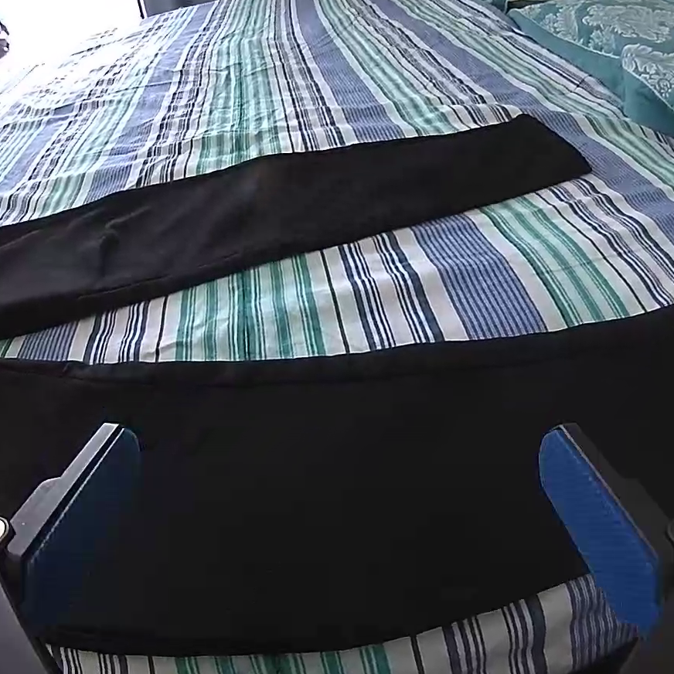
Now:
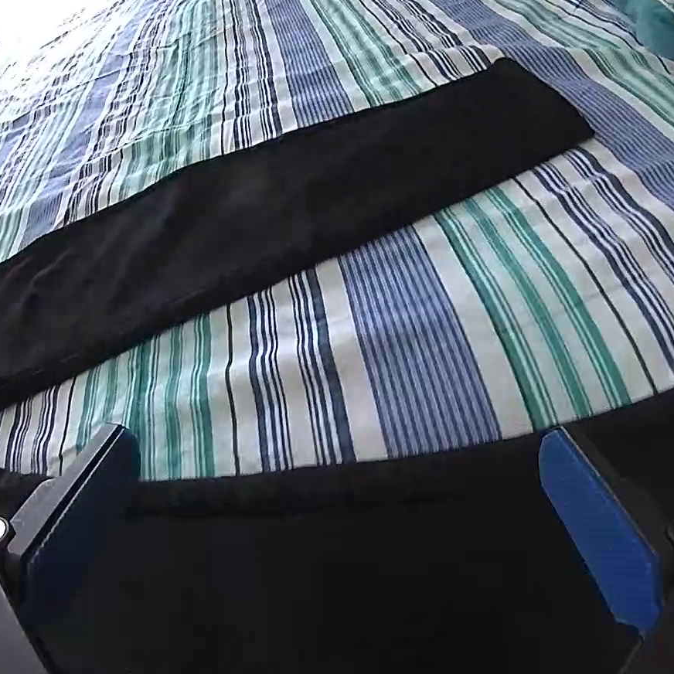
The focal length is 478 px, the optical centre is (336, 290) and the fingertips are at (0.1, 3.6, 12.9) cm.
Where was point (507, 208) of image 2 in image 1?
[532, 208]
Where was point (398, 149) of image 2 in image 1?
[448, 163]
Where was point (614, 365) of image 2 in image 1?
[617, 297]
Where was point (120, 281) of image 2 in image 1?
[208, 231]
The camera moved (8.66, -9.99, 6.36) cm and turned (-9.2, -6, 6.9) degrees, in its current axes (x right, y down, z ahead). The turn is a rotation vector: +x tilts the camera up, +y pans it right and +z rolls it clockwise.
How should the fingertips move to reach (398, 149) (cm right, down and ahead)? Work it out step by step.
Match in image 1: (448, 163)
Lens distortion: small
Corrected for the turn = (448, 163) rotated by (9.2, 6, -6.9) degrees = (488, 54)
Parallax in y = 54 - 149 = -95 px
Pixels from centre = 54 - 290 = -236 px
Depth = (focal length * move down - pixels from centre * move ahead) / parallax = (478 * (-9.99) - (-236) * 6.36) / (-95) = (-4775.22 - (-1500.96)) / (-95) = -3274.26 / (-95) = 34.5 cm
Right of the camera ≈ 4.6 cm
Down from the camera ≈ -10.5 cm
From the fingertips = (right, down, depth) - fingertips = (4.6, -10.5, 34.5) - (0.1, 3.6, 12.9) = (4.5, -14.1, 21.6) cm
Between the fingers? no
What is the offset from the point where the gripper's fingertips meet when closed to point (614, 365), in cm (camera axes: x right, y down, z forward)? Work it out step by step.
Match in image 1: (617, 297)
Lens distortion: too large to triangulate
Depth by eye ≈ 19.9 cm
Right of the camera ≈ 13.3 cm
Down from the camera ≈ 3.6 cm
From the fingertips = (right, down, depth) - fingertips = (13.3, 3.6, 19.9) - (0.1, 3.6, 12.9) = (13.2, 0.0, 7.0) cm
Between the fingers? no
